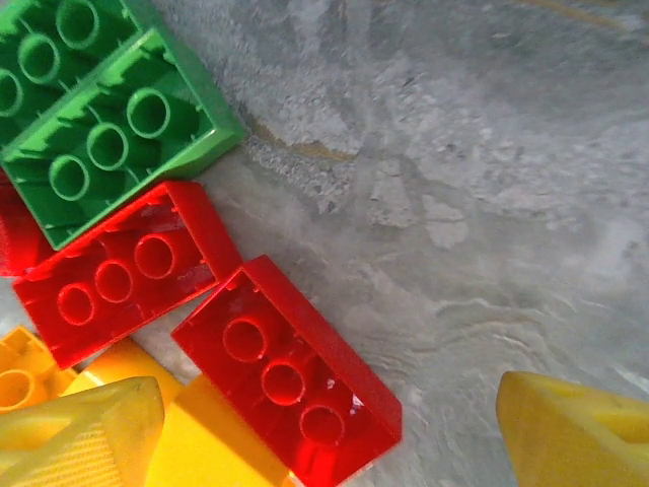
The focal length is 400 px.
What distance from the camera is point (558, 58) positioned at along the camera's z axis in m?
0.105

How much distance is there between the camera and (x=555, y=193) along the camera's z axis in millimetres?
110

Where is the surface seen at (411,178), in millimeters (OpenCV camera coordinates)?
(25, -19, 117)

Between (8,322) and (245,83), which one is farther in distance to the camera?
(8,322)

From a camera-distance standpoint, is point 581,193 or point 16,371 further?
point 16,371

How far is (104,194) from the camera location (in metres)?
0.118

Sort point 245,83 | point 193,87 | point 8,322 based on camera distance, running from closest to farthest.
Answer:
point 193,87
point 245,83
point 8,322

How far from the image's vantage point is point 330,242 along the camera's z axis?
0.407 feet

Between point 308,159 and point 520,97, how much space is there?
62 mm

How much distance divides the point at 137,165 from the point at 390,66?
79mm

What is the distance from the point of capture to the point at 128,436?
8.0cm

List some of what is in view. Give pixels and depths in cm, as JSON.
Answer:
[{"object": "yellow brick", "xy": [203, 441], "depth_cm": 10.5}, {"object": "upturned red brick", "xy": [289, 375], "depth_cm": 11.4}]

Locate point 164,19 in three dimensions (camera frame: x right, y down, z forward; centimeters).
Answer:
(-5.1, -7.1, 12.4)

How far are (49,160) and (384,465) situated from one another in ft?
0.473

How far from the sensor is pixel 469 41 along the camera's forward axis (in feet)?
0.357

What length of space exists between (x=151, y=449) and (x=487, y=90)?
126mm

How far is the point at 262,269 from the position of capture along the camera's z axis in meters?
0.113

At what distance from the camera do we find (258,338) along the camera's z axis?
11.4 centimetres
